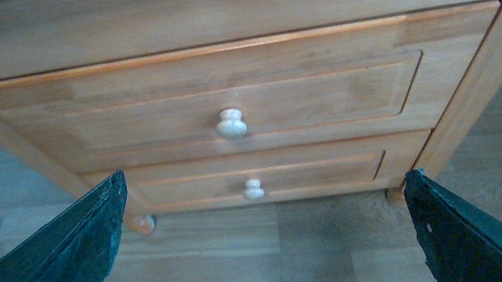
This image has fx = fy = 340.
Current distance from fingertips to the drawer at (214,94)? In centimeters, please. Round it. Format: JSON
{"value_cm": 16}
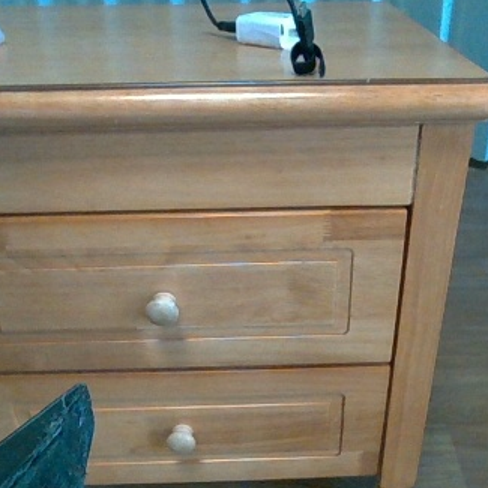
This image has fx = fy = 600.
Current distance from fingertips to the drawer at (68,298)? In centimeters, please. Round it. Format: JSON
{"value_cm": 40}
